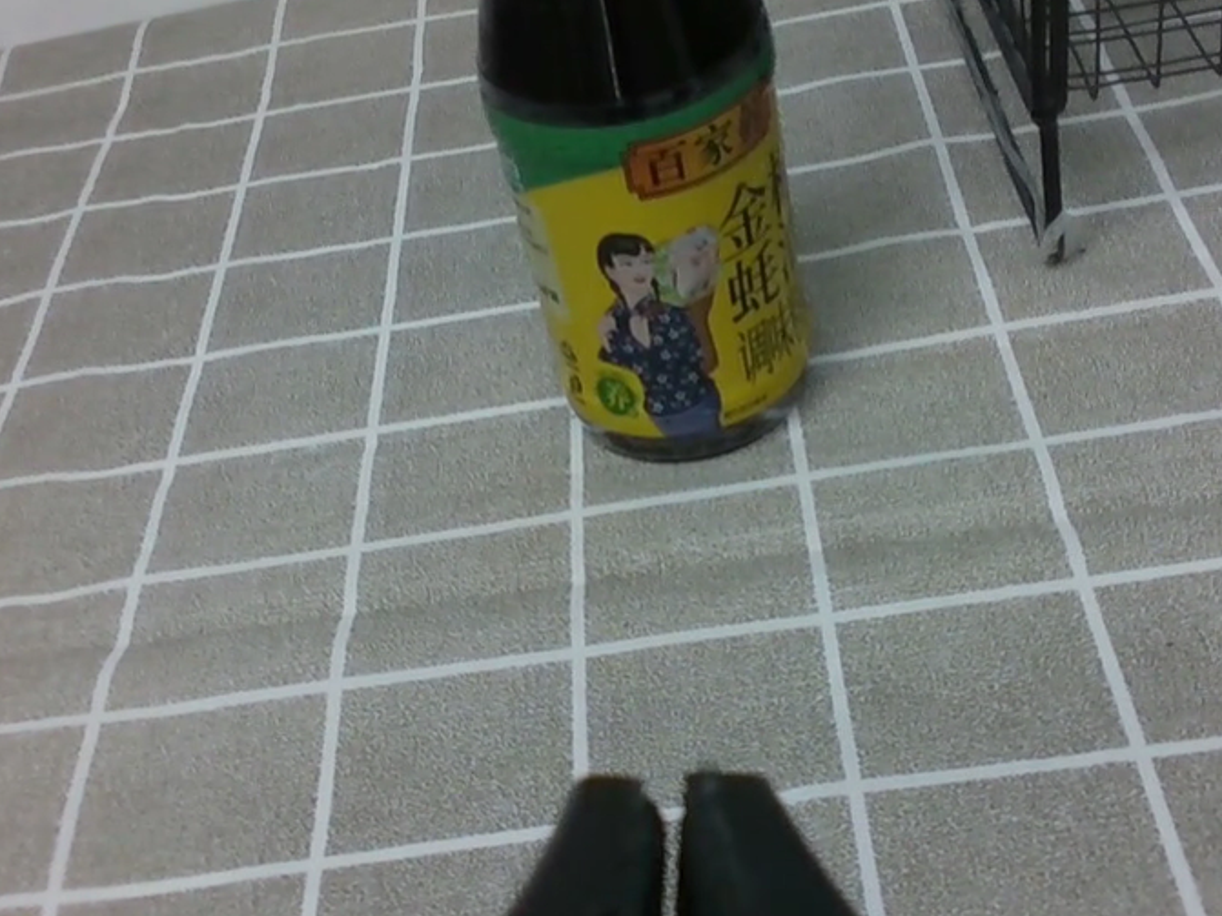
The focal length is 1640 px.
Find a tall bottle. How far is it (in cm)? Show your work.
Location: (629, 95)
Edge pixels: (499, 148), (777, 112)
Span in pixels = sqrt((777 - 499)**2 + (148 - 112)**2) = 280 px
True span ~ 5.2 cm
Distance = focal length * true span / span in pixels = 1640 * 5.2 / 280 = 30.5 cm
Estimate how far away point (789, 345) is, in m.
0.341
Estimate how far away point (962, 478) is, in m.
0.332
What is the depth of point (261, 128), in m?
0.491
